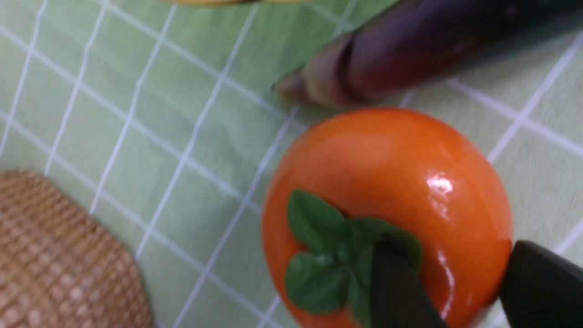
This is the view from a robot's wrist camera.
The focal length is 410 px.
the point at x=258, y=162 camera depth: 18.8 cm.
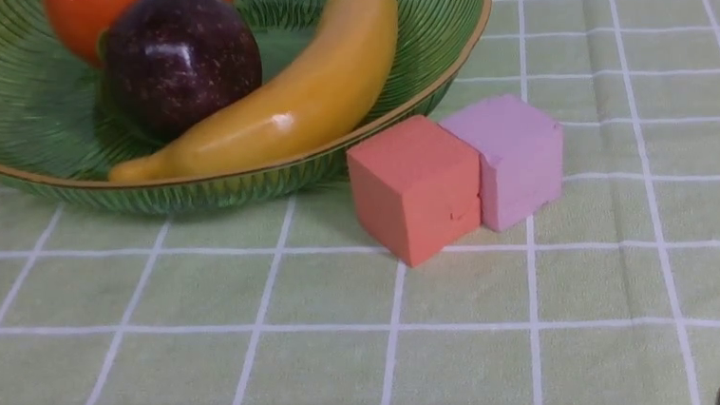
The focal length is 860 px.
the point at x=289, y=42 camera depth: 45.3 cm.
